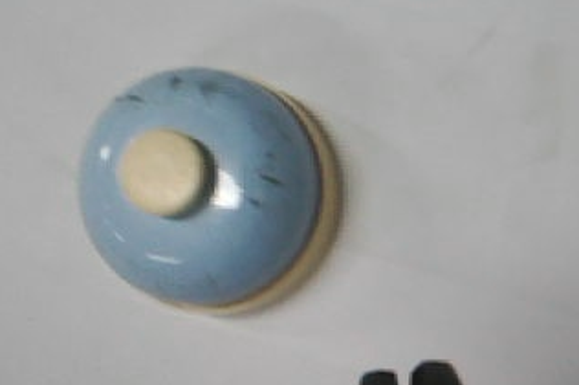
* **the bell measured width:** 0.065 m.
